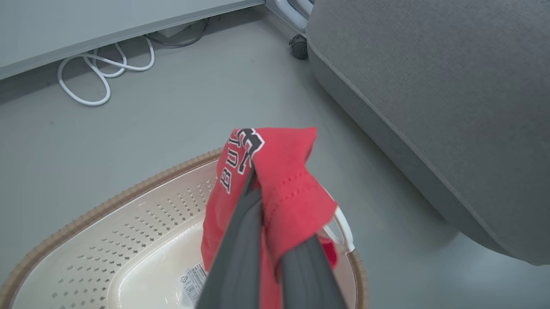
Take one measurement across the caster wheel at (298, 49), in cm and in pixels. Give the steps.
True size ≈ 6.2 cm
Endpoints: (297, 35), (299, 59)
Size in the image = √((299 - 297)² + (59 - 35)²) = 24 px
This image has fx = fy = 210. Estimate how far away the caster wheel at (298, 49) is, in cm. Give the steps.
Depth = focal length · true size / size in the image = 210 · 6.2 / 24 = 54.2 cm
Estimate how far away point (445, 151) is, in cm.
29.4
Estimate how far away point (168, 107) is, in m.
0.434
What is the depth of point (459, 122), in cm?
26.5
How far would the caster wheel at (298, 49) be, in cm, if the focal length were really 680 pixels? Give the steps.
Depth = focal length · true size / size in the image = 680 · 6.2 / 24 = 175.7 cm
